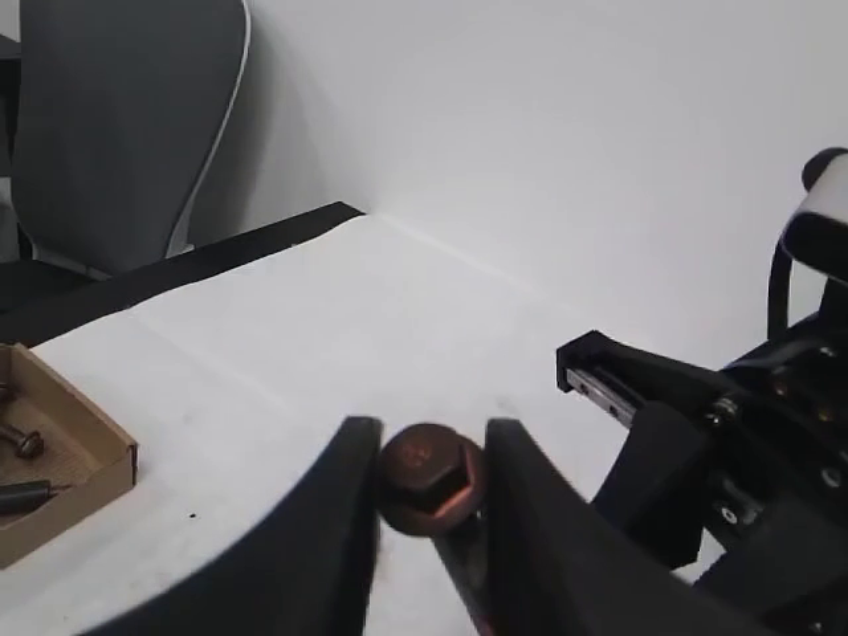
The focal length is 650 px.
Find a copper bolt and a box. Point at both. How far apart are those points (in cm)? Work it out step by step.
Copper bolt: pixel (427, 472), depth ~ 10.5 cm
Box: pixel (80, 439), depth ~ 48.9 cm
Offset in the image plane ~ 26.8 cm
Depth offset = 48.9 - 10.5 = 38.4 cm
Distance = sqrt(offset in the image plane**2 + depth offset**2) = sqrt(26.8**2 + 38.4**2) = 46.8 cm
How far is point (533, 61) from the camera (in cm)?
72.7
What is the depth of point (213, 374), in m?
0.586
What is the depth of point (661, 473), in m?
0.176
